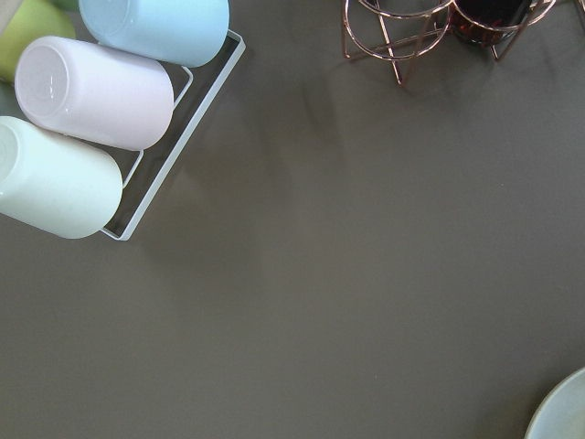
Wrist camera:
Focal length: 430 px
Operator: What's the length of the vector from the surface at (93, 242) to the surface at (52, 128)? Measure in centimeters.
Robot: About 17.1 centimeters.
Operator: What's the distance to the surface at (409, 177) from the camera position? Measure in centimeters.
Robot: About 39.2 centimeters.
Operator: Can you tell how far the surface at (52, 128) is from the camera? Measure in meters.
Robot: About 0.276 meters.
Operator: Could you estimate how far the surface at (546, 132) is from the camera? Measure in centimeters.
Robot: About 38.2 centimeters.
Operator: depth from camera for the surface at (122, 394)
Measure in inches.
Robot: About 15.7 inches.
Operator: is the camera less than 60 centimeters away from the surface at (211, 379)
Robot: Yes.
